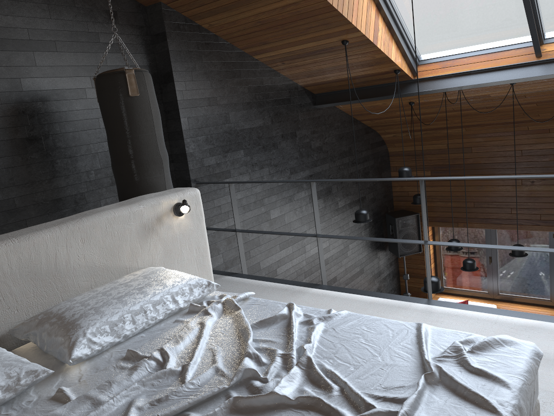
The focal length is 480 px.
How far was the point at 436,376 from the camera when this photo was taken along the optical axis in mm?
1483

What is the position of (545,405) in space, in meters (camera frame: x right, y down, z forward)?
(1.09, 0.81, 1.95)

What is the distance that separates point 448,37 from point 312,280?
3.42 m

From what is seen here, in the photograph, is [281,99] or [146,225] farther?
[281,99]

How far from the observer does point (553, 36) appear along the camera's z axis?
4812mm

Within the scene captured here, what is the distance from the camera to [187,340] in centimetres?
198

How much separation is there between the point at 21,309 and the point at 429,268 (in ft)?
8.83

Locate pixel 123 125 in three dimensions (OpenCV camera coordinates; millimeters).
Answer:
(-1112, -591, 3480)

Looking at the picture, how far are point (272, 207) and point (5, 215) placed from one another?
9.83 ft

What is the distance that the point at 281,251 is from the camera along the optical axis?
5967 millimetres

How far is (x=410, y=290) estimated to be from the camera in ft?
28.8

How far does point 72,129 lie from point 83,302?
2.27 metres

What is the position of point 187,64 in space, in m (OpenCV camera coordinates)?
(-0.88, -1.40, 4.70)

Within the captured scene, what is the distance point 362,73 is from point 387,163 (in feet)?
9.76

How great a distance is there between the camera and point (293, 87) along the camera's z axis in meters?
6.11

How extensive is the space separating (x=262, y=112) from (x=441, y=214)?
4045mm

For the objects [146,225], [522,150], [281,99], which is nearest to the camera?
[146,225]

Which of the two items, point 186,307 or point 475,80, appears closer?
point 186,307

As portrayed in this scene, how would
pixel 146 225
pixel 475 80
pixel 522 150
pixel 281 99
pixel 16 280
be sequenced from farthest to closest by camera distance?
pixel 522 150
pixel 281 99
pixel 475 80
pixel 146 225
pixel 16 280

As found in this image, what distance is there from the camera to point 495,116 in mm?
6691

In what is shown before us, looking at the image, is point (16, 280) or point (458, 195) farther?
point (458, 195)

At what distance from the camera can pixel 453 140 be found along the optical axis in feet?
24.9

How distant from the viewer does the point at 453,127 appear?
7.31 m
